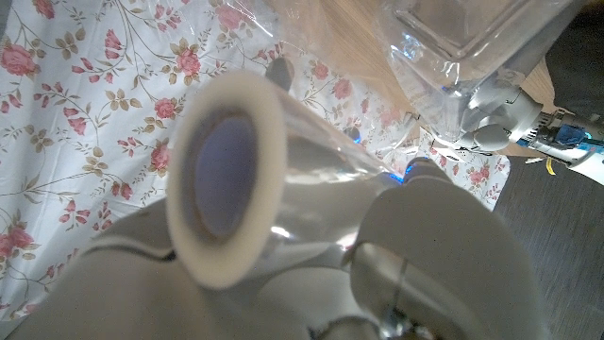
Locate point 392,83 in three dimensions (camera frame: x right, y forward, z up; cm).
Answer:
(27.5, 66.7, 27.5)

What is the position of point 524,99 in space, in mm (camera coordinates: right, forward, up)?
(341, 327, 112)

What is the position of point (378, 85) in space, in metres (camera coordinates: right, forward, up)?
(0.247, 0.707, 0.286)

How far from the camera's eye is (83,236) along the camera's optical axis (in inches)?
20.95

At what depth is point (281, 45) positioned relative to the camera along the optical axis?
0.626 meters

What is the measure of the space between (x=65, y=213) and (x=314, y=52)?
2.566 ft

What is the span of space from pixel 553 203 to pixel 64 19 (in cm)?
240.4

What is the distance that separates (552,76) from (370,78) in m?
0.414

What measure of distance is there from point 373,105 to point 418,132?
0.252 metres

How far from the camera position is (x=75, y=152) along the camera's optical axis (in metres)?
0.501

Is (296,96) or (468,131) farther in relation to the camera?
(296,96)

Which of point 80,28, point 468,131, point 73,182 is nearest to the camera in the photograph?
point 468,131

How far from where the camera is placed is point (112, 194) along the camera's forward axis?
1.783ft

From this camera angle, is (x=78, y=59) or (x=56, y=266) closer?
(x=78, y=59)

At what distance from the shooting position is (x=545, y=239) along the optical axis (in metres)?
1.405

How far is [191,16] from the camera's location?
0.543 m

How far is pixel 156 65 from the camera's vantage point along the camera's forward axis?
0.533 metres

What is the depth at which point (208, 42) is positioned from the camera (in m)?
0.567

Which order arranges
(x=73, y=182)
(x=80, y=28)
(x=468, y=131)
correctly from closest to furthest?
1. (x=468, y=131)
2. (x=80, y=28)
3. (x=73, y=182)

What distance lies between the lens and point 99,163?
53.1cm

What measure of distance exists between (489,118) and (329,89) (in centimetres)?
45.0

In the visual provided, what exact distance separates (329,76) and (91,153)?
683 mm
